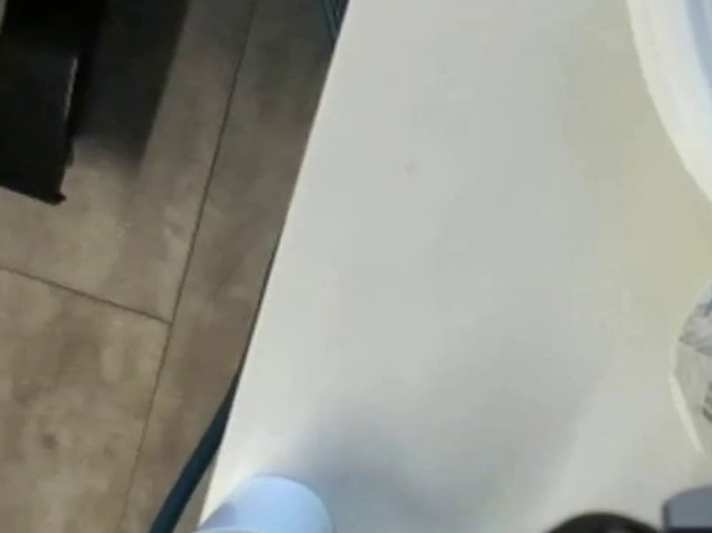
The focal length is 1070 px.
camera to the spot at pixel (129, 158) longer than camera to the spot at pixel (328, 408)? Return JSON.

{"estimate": true}

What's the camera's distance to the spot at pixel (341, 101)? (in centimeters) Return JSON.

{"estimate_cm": 31}

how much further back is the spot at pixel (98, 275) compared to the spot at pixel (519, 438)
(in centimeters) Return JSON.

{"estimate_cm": 101}

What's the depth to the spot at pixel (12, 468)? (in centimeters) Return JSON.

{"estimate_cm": 141}

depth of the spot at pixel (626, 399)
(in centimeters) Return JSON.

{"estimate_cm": 32}

